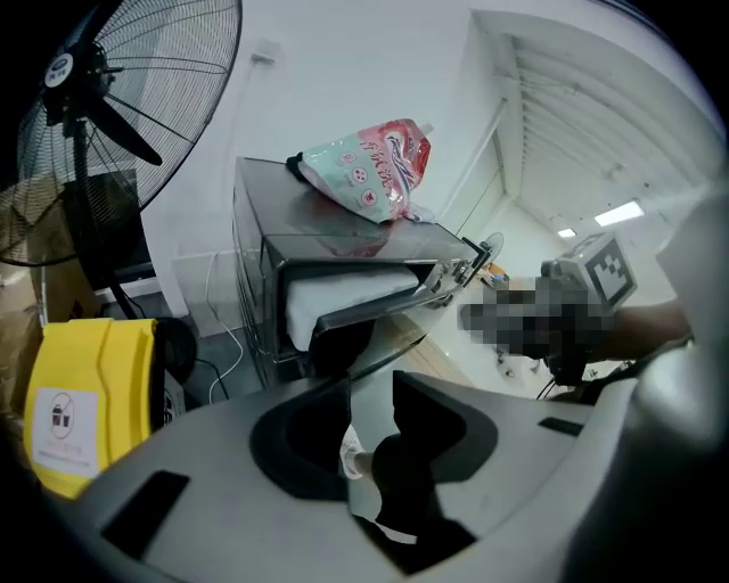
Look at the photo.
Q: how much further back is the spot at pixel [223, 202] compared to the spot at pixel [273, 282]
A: It's 331 millimeters deeper.
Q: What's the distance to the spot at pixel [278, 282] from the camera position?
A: Its depth is about 117 millimeters.
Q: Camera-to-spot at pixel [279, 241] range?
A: 119 millimeters from the camera.
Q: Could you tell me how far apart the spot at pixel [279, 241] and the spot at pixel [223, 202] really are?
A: Looks like 599 millimeters.
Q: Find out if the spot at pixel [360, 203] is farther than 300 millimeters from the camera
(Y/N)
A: N
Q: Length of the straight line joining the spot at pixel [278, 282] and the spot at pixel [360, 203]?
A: 172 millimeters
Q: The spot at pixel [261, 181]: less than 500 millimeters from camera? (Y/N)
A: Y
